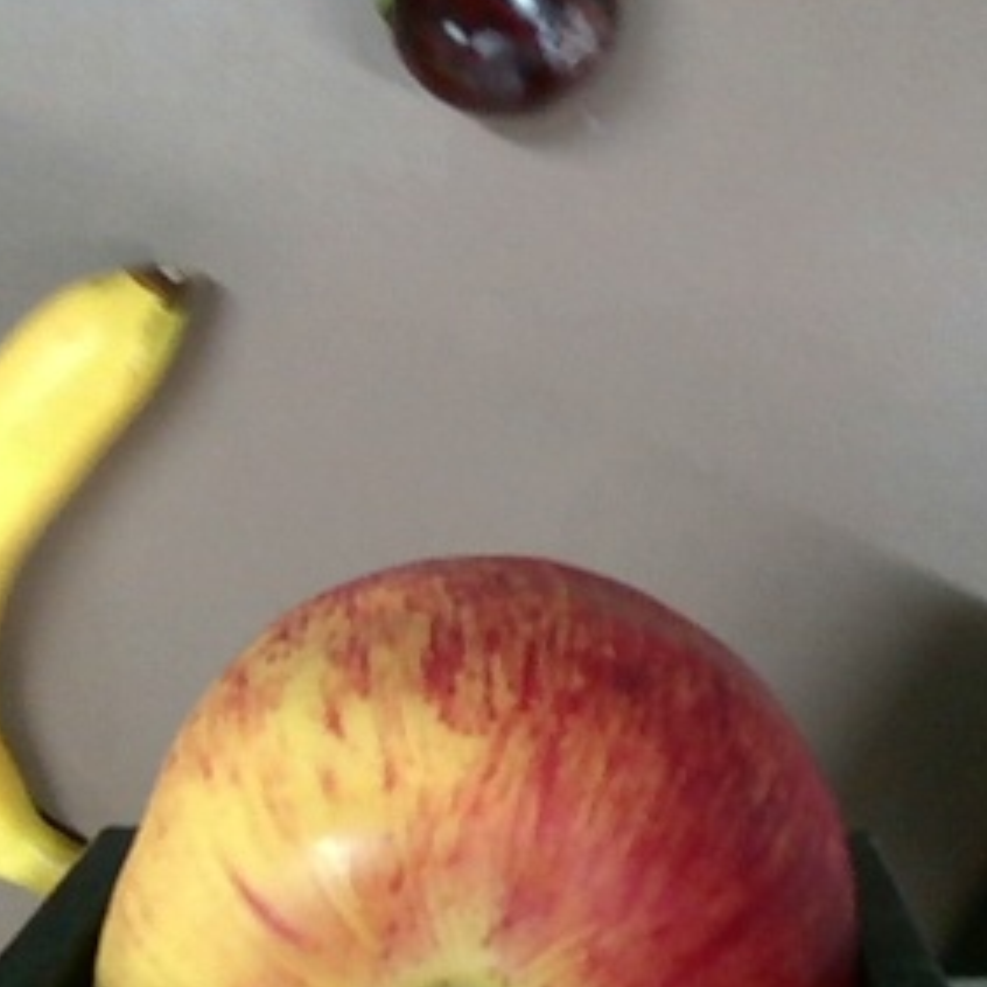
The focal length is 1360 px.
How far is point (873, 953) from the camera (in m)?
0.126
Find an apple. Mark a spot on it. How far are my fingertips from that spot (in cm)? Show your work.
Where the fingertips would meet: pixel (486, 926), depth ≈ 16.4 cm
Apple: pixel (477, 939), depth ≈ 11.0 cm
Ahead = object depth − fingertip depth = 11.0 − 16.4 = -5.4 cm
Right of the fingertips ≈ 0.3 cm
Down from the fingertips ≈ -1.9 cm
Total distance = √(ahead² + right² + down²) = √((-5.4)² + 0.3² + (-1.9)²) = 5.7 cm
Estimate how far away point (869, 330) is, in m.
0.385
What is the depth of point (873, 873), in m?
0.143
